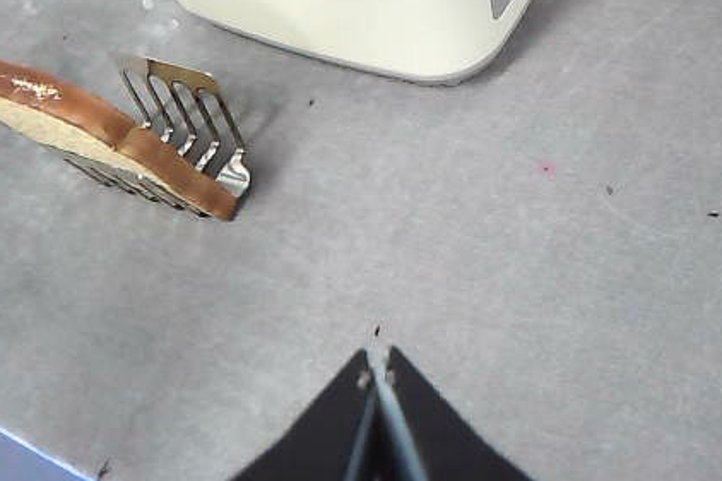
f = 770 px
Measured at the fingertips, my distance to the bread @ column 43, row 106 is 29.6 centimeters.
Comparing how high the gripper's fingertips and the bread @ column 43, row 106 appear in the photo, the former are lower.
